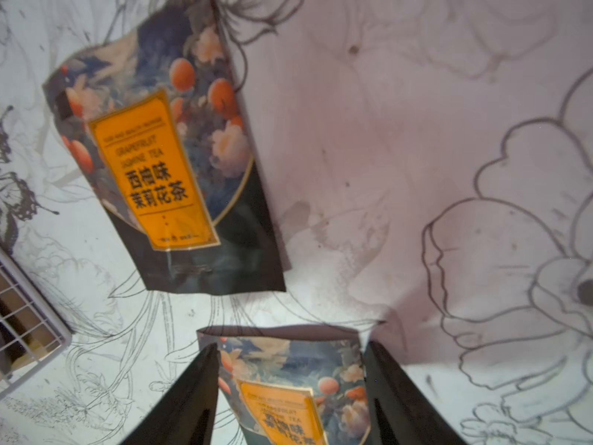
more remote of the orange-label sachet near column 289, row 392 and pixel column 417, row 69: The orange-label sachet near column 289, row 392
pixel column 333, row 279 z distance from camera: 89 millimeters
pixel column 11, row 157 z-depth: 115 millimeters
pixel column 229, row 81 camera depth: 73 millimeters
3D dist pixel column 336, row 286 to the orange-label sachet near column 289, row 392: 58 millimeters
pixel column 519, row 242 depth from viewpoint: 69 millimeters
camera range to pixel column 336, row 286: 90 millimeters
pixel column 475, row 124 camera depth: 62 millimeters
